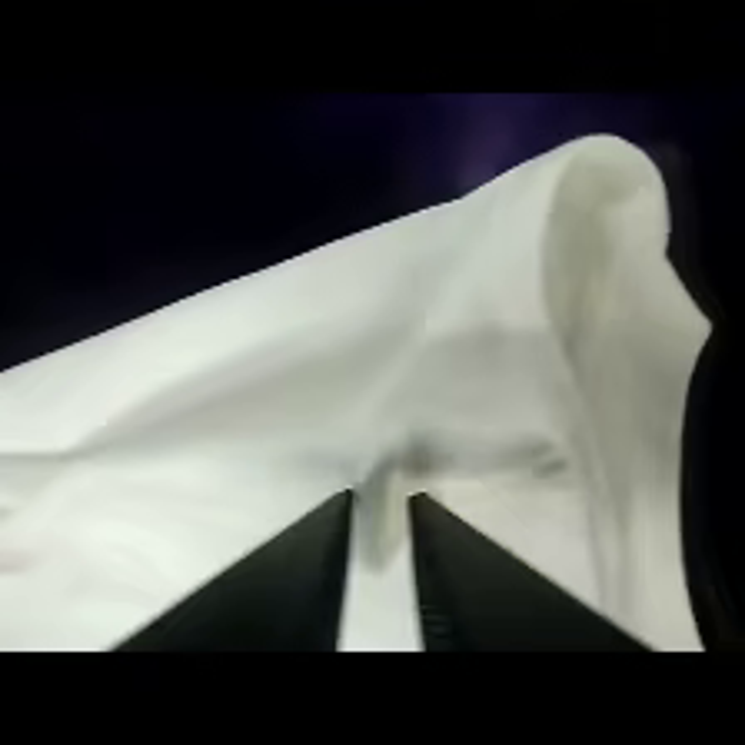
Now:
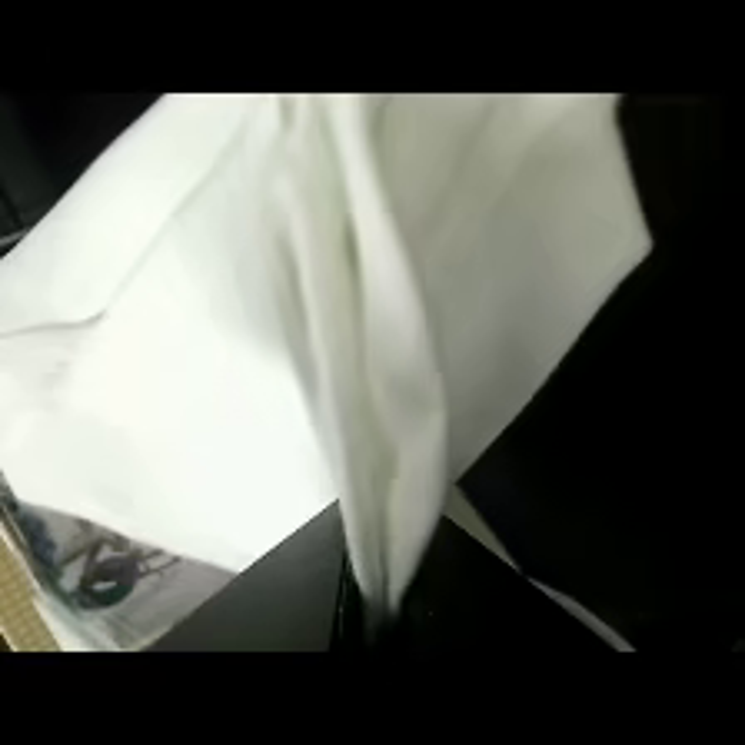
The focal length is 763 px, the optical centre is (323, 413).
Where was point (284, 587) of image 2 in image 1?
on the gripper
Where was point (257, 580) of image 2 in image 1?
on the gripper
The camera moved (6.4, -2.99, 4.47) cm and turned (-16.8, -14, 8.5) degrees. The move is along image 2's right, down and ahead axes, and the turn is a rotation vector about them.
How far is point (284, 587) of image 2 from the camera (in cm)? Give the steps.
Same point in image 1: it moves with the camera, so can't triangulate
Depth: about 12.0 cm
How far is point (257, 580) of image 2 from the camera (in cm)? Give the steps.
Same point in image 1: it moves with the camera, so can't triangulate
Depth: about 12.5 cm
